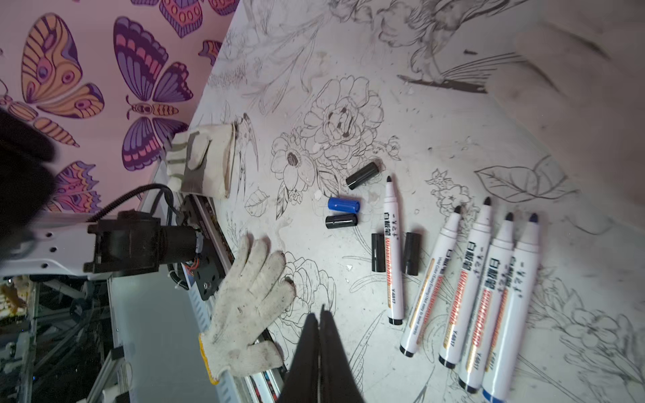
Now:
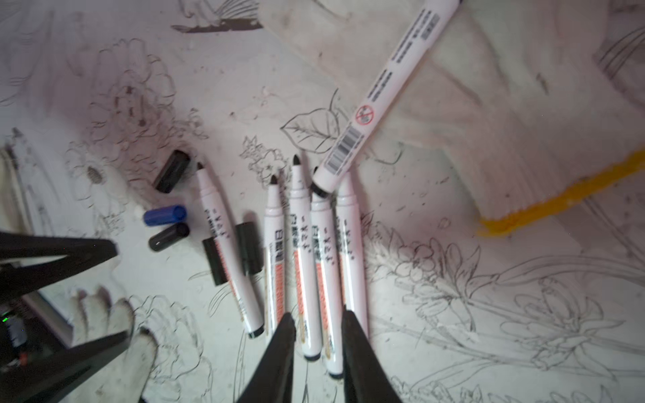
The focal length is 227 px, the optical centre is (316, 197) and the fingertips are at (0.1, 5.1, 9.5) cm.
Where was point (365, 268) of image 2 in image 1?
[528, 312]
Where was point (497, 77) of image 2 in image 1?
out of view
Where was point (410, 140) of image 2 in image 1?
[624, 221]
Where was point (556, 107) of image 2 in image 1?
out of view
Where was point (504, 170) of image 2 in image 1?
out of view
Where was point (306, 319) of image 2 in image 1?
[457, 331]
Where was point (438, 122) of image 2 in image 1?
out of view
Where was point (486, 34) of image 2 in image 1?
out of view
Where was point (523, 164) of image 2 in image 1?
out of view
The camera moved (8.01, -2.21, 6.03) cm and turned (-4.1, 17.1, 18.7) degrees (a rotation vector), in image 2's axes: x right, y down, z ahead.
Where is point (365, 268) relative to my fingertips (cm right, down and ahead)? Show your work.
Match in image 1: (528, 312)
Lens distortion: small
Without the rotation = (528, 312) rotated by (4.1, -17.1, -18.7) degrees = (441, 224)
Shift in x = 441 - 365 = 76 px
Pixels from centre = 441 - 316 = 125 px
Depth = (focal length × move right - pixels from centre × move ahead) / shift = (227 × 8.01 - 125 × 6.03) / 76 = (1818.27 - 753.75) / 76 = 1064.52 / 76 = 14.0 cm
Right of the camera ≈ 3.0 cm
Down from the camera ≈ 4.1 cm
Offset = (right, down, depth) - fingertips = (3.0, 4.1, 14.0) - (0.1, 5.1, 9.5) = (2.9, -1.0, 4.5) cm
Between the fingers? no
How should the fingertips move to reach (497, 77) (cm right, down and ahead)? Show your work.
Match in image 1: out of view, so can't triangulate
Estimated depth ≈ 10.4 cm
Right of the camera ≈ 8.3 cm
Down from the camera ≈ -5.2 cm
Offset = (right, down, depth) - fingertips = (8.3, -5.2, 10.4) - (0.1, 5.1, 9.5) = (8.2, -10.3, 0.9) cm
Between the fingers? no
